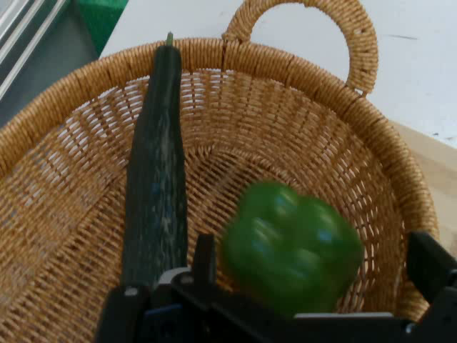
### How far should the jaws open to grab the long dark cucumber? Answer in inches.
1.2 inches

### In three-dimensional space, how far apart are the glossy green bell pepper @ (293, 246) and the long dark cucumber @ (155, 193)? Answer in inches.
3.1 inches

